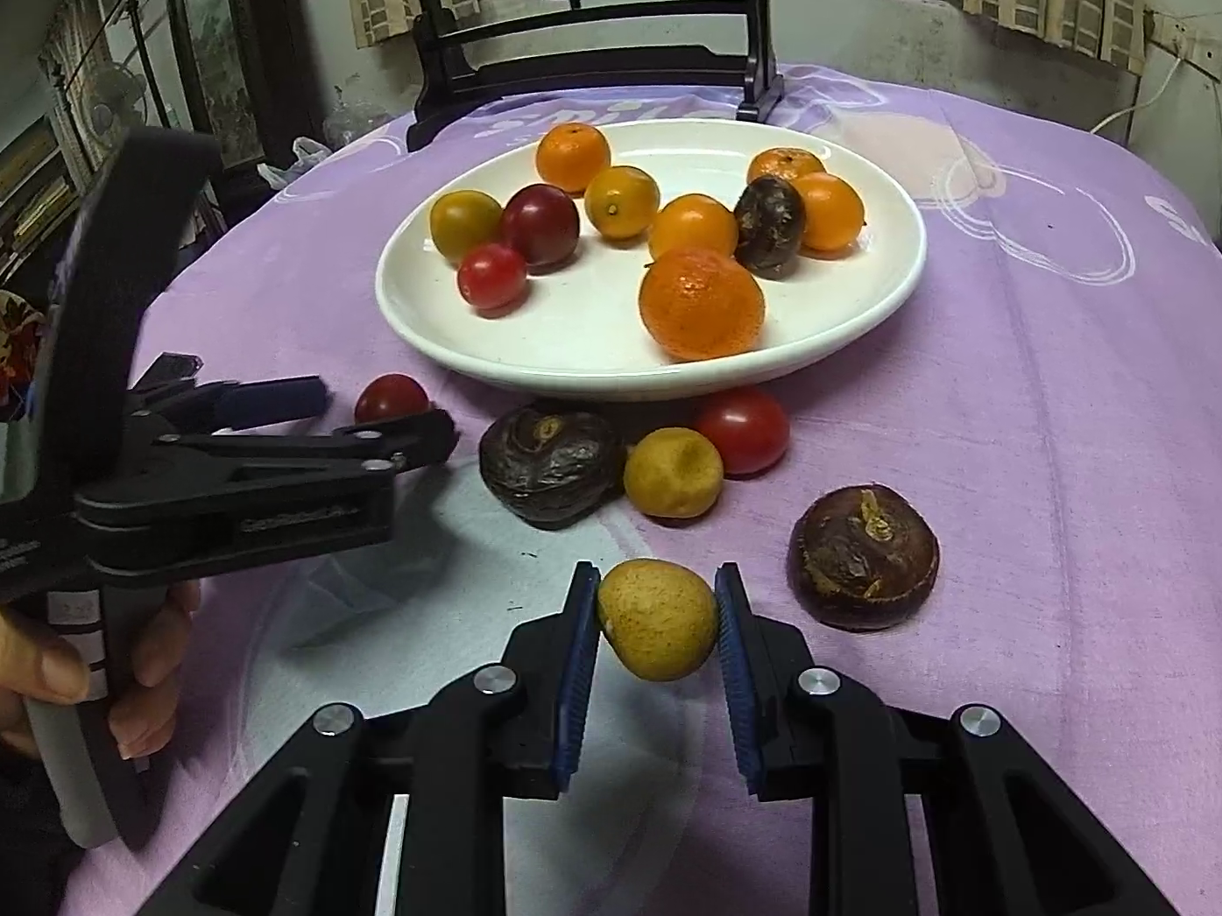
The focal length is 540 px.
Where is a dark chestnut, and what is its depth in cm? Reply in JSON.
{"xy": [554, 465], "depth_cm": 15.3}
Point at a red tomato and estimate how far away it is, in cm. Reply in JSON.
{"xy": [388, 397], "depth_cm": 17.8}
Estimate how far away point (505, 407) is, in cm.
19.9
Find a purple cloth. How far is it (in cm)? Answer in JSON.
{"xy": [1095, 417], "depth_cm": 16.5}
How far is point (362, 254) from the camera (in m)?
0.298
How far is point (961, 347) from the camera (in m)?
0.199
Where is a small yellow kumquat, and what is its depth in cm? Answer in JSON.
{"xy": [659, 618], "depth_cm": 10.5}
